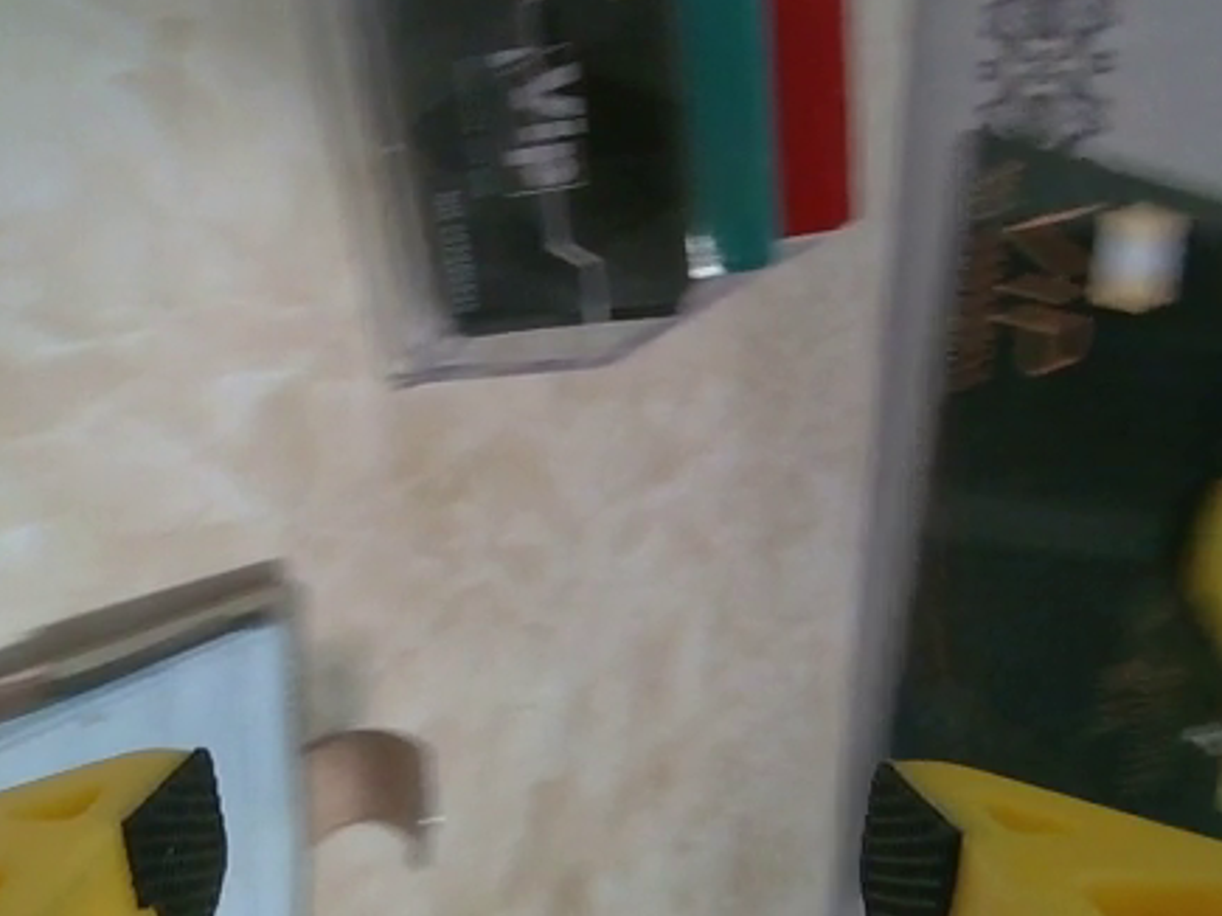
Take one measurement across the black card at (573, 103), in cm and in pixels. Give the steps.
Real size ≈ 5.8 cm
Edges: (400, 123), (676, 92)
Apparent size = sqrt((676 - 400)^2 + (123 - 92)^2) = 278 px
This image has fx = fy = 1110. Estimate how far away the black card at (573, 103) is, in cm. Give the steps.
Distance = focal length * real size / apparent size = 1110 * 5.8 / 278 = 23.2 cm
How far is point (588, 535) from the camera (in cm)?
33.9
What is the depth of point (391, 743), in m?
0.247
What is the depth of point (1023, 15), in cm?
63.9
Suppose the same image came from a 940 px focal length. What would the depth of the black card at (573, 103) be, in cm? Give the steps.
Distance = focal length * real size / apparent size = 940 * 5.8 / 278 = 19.6 cm
